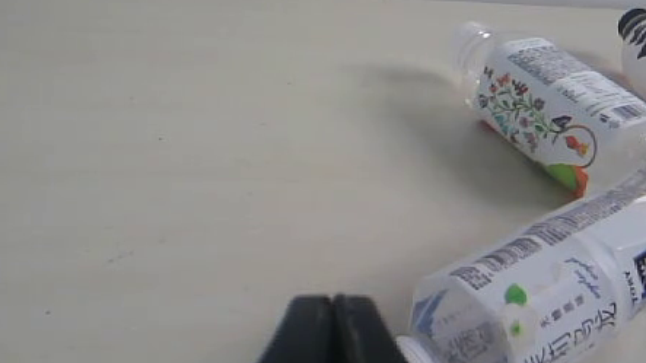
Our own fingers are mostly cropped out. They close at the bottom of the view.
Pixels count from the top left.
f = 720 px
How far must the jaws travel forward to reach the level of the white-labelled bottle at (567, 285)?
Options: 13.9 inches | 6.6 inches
6.6 inches
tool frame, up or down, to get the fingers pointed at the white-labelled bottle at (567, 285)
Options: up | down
down
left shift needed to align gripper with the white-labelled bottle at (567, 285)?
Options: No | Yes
No
